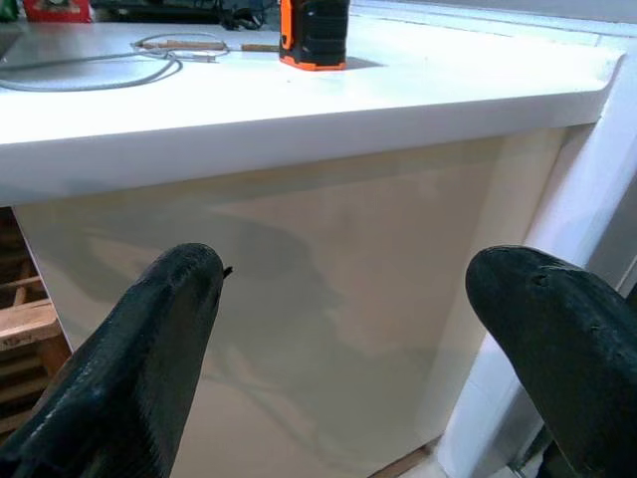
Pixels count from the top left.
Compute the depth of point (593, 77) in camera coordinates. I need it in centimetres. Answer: The depth is 39.0 cm.
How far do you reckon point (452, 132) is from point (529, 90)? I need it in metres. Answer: They're about 0.090 m apart.
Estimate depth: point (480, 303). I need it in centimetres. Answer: Estimated at 9.9 cm.
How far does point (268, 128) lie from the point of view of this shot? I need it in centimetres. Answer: Around 25.6 cm.
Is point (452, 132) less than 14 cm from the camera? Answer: No
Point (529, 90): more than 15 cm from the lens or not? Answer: Yes
